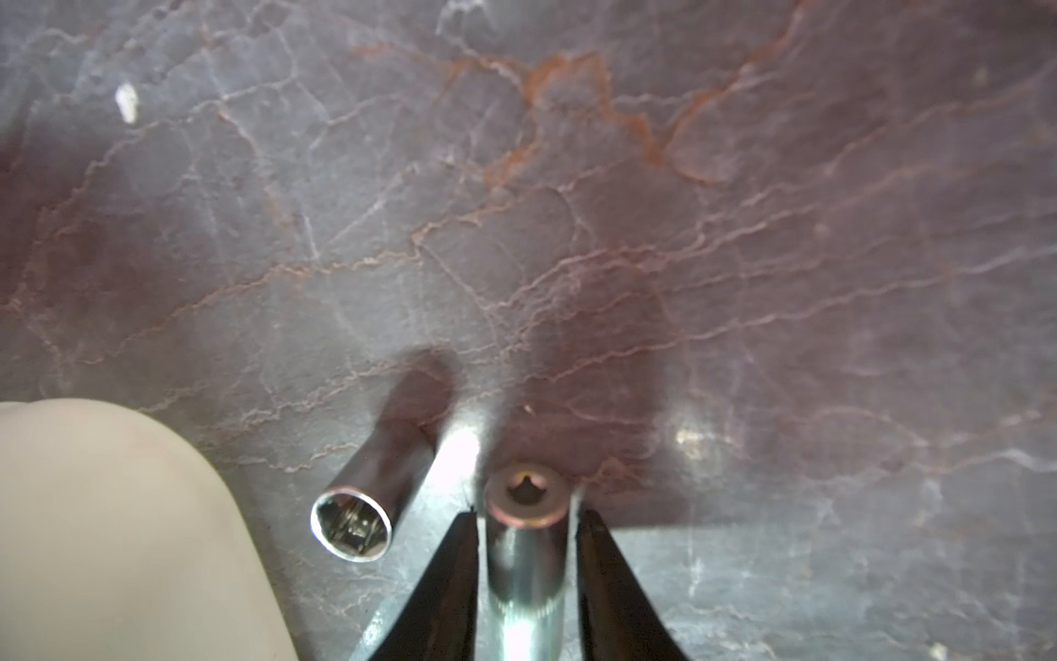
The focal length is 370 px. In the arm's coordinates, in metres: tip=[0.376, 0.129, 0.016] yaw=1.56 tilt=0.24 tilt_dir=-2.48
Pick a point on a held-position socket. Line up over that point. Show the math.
Held-position socket: pixel (526, 573)
Spot straight below the gripper: (524, 537)
Error right in the picture: about 0.003 m
Error up in the picture: about 0.002 m
Picture right, in the arm's axes = (cos(yaw), sin(yaw)) = (cos(1.56), sin(1.56)) = (0.011, 1.000)
Picture up, in the arm's axes = (-sin(yaw), cos(yaw)) = (-1.000, 0.011)
Move = error right * picture right + error up * picture up = 0.003 * (0.011, 1.000) + 0.002 * (-1.000, 0.011) = (-0.002, 0.003) m
New position = tip + move = (0.376, 0.129) + (-0.002, 0.003) = (0.374, 0.132) m
Length of the move = sqrt((-0.002)^2 + 0.003^2) = 0.004 m
Already lined up (within 0.02 m)? 0.004 < 0.02, so yes
